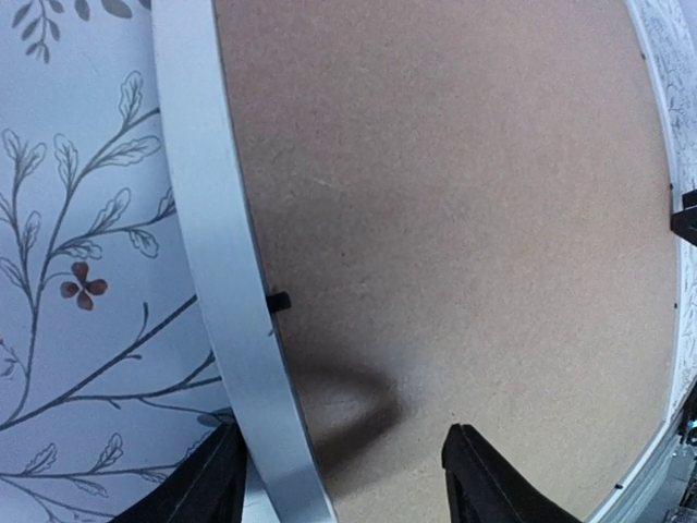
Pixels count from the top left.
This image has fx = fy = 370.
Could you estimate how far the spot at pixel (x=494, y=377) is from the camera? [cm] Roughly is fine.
About 13 cm.

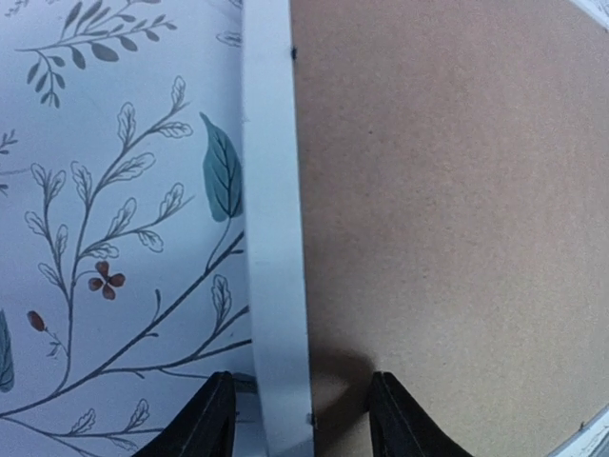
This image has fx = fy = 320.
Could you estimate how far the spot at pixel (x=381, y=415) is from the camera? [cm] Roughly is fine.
About 8 cm.

